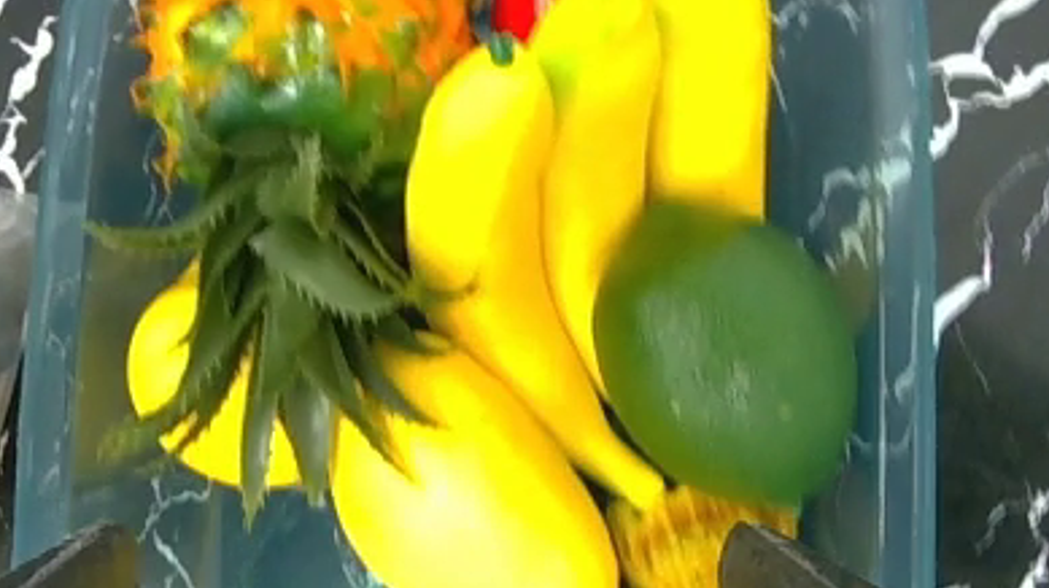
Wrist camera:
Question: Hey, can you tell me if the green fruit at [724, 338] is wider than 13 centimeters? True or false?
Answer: False

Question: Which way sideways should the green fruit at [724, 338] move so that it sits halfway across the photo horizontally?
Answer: left

